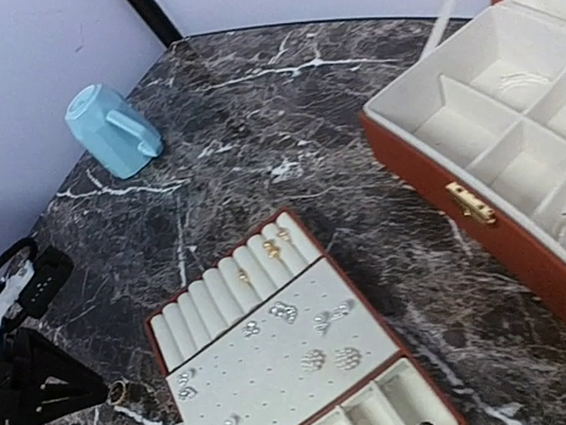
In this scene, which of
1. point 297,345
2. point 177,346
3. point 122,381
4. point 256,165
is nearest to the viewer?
point 297,345

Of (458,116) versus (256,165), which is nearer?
(458,116)

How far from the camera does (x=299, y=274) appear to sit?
293 millimetres

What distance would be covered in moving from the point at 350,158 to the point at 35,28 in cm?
55.3

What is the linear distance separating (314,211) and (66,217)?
37.7cm

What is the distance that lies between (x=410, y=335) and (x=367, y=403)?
2.16 inches

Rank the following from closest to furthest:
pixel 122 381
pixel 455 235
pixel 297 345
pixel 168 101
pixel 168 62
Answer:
1. pixel 297 345
2. pixel 455 235
3. pixel 122 381
4. pixel 168 101
5. pixel 168 62

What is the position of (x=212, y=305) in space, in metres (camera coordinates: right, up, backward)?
(-0.053, -0.071, -0.310)

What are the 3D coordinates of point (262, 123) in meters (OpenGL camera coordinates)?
(-0.021, 0.096, -0.447)

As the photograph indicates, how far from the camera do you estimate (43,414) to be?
0.259 metres

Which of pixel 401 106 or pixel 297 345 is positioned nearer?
pixel 297 345

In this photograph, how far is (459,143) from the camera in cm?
31.7

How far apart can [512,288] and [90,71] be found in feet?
2.277

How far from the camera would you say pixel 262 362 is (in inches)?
10.40

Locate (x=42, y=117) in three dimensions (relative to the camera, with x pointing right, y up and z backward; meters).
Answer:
(-0.388, 0.160, -0.590)

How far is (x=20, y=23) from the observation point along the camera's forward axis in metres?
0.527

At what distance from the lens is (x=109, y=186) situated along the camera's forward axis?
520 mm

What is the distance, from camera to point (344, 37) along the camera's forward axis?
47.8 cm

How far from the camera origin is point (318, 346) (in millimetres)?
255

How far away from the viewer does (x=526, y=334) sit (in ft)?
0.731

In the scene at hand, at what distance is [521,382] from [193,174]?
0.371 meters

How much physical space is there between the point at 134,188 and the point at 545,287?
1.451 ft

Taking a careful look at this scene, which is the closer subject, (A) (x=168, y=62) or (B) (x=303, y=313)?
(B) (x=303, y=313)
